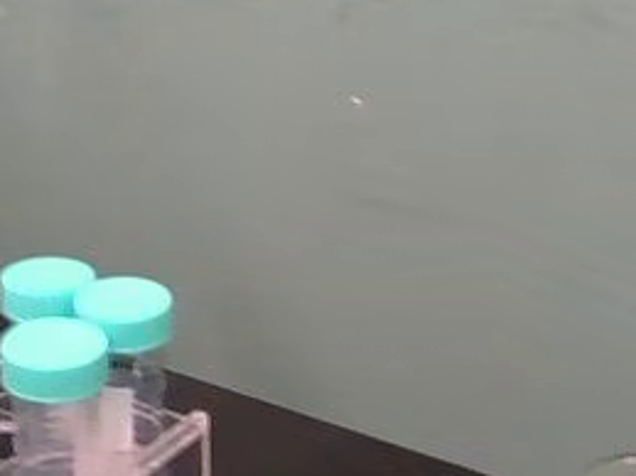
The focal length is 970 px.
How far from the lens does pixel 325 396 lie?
3.156 feet

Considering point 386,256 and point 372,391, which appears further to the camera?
point 372,391

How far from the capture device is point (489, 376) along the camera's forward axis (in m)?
0.859

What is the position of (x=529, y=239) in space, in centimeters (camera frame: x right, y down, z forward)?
(17.3, 0.2, 79.3)

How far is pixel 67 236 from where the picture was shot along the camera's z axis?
3.474ft

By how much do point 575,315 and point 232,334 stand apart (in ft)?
1.189

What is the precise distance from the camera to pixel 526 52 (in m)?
0.740

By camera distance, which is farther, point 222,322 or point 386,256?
point 222,322

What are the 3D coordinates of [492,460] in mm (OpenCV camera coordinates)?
(164, 209, 891)

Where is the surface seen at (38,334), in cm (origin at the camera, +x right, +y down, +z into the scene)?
(-9.0, 3.2, 31.2)

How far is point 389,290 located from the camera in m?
0.879

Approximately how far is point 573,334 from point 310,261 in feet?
0.828

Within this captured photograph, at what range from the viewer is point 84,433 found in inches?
12.44

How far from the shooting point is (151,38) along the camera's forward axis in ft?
2.984

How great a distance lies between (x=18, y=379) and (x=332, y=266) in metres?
0.612

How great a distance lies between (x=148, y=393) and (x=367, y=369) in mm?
594

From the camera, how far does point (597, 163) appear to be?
74.1 cm

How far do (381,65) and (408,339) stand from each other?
251mm

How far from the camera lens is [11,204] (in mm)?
1086

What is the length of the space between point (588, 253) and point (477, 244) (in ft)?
0.307
